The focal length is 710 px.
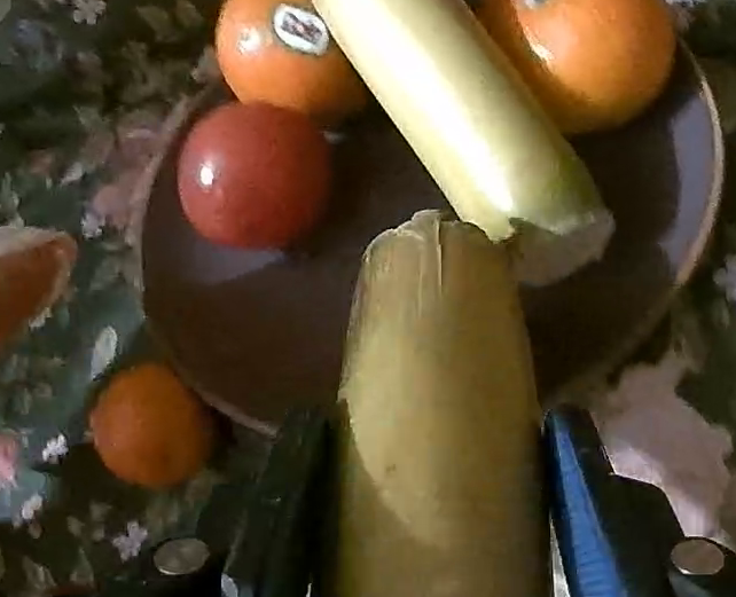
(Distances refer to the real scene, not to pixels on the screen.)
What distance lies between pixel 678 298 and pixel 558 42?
79 millimetres

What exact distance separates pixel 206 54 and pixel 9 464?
20.7 centimetres

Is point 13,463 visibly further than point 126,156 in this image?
No

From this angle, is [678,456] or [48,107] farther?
[48,107]

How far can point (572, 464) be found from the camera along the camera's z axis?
101 millimetres

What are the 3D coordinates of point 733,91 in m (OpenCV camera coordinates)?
(0.124, -0.070, 0.212)

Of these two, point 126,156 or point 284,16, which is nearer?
point 284,16

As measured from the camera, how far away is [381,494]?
0.103m

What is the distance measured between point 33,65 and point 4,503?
0.642 ft

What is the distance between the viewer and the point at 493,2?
198 mm

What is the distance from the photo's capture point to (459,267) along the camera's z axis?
0.442ft

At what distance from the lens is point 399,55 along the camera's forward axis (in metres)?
0.182

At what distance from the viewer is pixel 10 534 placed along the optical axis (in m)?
0.218

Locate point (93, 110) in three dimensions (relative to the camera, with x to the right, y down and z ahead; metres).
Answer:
(-0.137, -0.090, 0.323)

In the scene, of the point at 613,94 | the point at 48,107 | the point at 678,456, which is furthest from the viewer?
the point at 48,107

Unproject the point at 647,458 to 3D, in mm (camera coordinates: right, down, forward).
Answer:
(69, 41, 166)

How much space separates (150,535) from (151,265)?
0.089m

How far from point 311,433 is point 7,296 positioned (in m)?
0.113

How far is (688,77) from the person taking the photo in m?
0.196

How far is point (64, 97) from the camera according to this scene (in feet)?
1.030

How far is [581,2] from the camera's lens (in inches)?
7.04

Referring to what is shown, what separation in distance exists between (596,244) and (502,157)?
1.37 inches

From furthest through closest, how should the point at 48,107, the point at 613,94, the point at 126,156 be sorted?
the point at 48,107 → the point at 126,156 → the point at 613,94
